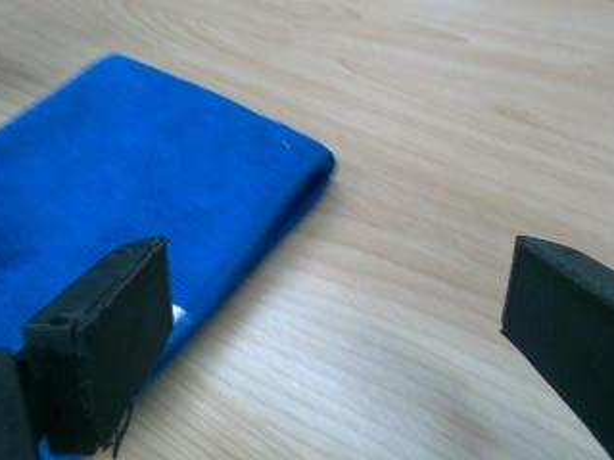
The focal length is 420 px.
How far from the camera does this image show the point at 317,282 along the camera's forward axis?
0.16m

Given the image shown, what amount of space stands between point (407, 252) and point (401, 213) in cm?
1.9

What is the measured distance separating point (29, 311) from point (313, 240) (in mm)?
109

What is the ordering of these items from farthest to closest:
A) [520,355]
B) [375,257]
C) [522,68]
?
[522,68] → [375,257] → [520,355]

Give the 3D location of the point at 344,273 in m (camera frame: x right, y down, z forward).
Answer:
(0.014, 0.017, 0.161)

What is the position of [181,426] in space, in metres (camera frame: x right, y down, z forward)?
(-0.041, 0.064, 0.134)

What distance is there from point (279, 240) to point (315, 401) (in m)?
0.06

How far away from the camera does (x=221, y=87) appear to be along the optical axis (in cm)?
24.2

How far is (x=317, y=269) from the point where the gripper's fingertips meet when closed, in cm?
5.1

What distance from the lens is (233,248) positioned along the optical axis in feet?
0.52

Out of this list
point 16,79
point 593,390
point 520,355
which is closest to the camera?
point 593,390

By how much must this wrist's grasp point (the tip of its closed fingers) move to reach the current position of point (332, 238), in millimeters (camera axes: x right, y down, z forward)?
(3, -3, 58)

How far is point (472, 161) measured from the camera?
18.8 centimetres

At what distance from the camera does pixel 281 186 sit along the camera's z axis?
16.7 centimetres

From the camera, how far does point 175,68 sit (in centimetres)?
26.0

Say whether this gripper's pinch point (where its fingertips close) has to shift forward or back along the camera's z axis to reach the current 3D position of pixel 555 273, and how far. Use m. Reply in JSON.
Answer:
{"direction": "back", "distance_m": 0.033}

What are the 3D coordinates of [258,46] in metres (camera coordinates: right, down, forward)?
(-0.031, -0.116, 0.264)

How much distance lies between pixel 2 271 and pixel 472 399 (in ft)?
0.58

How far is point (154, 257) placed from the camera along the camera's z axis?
86 mm

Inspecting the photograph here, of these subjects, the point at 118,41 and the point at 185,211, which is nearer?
the point at 185,211

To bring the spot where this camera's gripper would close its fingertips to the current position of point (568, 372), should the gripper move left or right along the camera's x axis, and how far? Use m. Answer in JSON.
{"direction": "right", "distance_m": 0.041}

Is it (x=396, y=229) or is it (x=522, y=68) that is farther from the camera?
(x=522, y=68)

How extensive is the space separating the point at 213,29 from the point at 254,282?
0.20 meters

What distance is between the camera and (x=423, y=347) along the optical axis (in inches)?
5.55

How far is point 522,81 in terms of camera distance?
21.8 centimetres

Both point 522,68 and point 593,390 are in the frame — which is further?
point 522,68

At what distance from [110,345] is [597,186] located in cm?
18.9
